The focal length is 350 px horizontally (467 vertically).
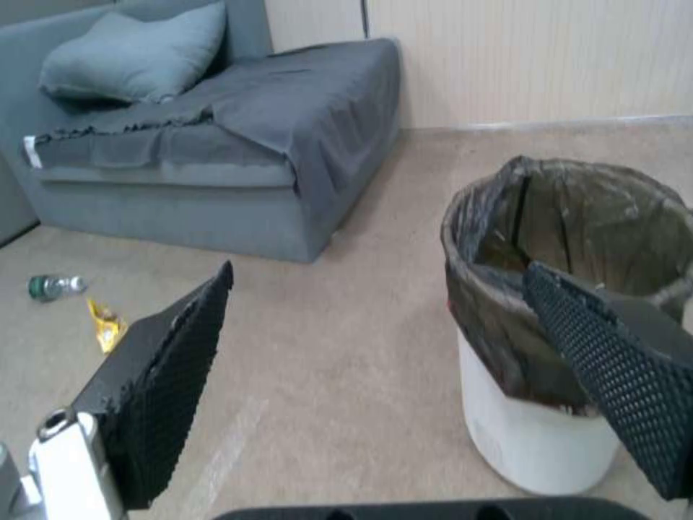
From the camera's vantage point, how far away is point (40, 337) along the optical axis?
948mm

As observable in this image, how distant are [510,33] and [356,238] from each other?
0.786 m

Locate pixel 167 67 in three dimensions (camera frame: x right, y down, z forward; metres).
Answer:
(-0.618, -0.527, 1.230)

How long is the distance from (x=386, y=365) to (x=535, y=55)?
1044 millimetres

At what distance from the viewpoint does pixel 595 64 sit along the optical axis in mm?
1150

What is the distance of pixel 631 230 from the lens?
426mm

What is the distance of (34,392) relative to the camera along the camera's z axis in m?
0.794

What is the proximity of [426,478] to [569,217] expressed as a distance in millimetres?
335

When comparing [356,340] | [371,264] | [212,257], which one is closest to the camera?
[356,340]

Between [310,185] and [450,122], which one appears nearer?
[310,185]

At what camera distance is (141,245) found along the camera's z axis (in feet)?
3.979

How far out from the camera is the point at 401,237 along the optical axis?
965mm

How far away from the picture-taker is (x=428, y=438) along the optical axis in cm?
54.3

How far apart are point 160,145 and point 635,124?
146.5 centimetres

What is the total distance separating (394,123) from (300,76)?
454 mm

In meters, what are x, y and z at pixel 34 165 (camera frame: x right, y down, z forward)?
(-1.124, -0.281, 1.275)

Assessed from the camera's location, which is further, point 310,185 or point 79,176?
point 79,176

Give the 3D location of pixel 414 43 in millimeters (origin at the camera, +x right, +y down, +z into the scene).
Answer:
(263, -638, 1337)

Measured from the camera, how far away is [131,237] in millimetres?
1263

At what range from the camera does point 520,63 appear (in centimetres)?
123.3

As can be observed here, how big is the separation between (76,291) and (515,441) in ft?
3.992

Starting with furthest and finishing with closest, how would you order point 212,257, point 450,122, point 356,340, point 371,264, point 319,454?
point 450,122 > point 212,257 > point 371,264 > point 356,340 > point 319,454

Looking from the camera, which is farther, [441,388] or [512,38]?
[512,38]
